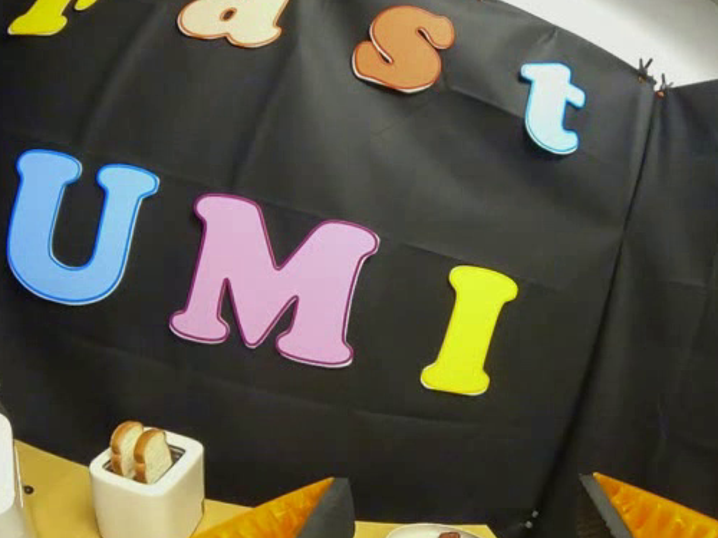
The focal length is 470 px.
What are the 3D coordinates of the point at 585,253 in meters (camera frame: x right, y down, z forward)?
(0.522, -0.044, 0.981)

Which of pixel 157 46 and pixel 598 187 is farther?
pixel 598 187

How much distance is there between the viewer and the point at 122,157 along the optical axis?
0.808 meters

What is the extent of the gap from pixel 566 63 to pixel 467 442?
3.621 feet

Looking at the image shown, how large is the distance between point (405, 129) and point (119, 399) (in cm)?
85.1

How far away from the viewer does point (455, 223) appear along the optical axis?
92.0cm

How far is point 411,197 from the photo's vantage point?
0.907m

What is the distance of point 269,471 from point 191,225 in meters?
0.554

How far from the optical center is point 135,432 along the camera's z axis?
56.6cm

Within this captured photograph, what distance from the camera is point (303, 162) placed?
2.857 feet

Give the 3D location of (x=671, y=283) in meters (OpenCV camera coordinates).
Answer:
(0.701, 0.036, 0.874)

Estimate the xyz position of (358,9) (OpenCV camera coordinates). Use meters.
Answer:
(-0.039, -0.674, 0.911)

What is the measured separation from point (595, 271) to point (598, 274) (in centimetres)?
1.3

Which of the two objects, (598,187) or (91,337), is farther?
(598,187)

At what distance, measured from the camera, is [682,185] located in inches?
36.74

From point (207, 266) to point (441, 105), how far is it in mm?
611

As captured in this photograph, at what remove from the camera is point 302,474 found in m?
0.843

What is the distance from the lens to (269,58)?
86.7 centimetres

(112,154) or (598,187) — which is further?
(598,187)

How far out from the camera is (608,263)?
99.3 cm

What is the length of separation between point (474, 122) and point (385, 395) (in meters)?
0.682
